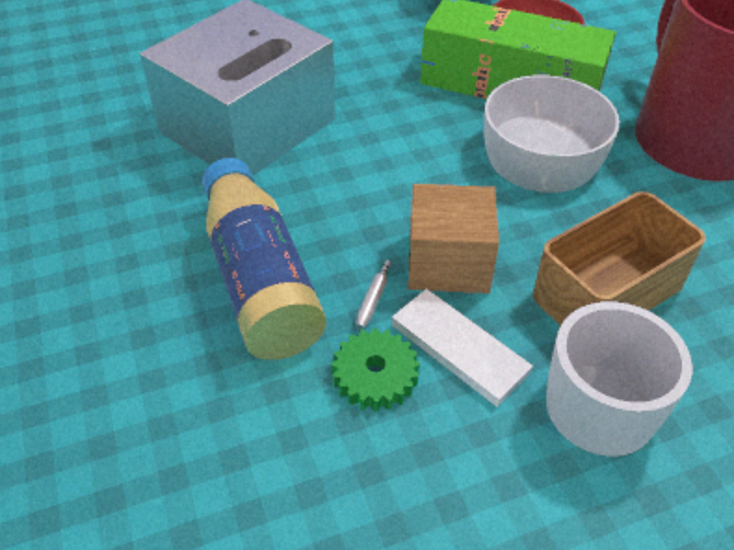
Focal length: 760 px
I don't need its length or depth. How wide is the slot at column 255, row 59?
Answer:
19 mm
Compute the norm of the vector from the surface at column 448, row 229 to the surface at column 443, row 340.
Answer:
60 mm
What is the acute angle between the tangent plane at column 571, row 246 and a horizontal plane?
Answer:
90°
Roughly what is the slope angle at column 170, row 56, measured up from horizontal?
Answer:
1°
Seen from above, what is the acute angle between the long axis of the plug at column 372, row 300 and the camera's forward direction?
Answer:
19°
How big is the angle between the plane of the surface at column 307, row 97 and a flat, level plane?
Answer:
90°
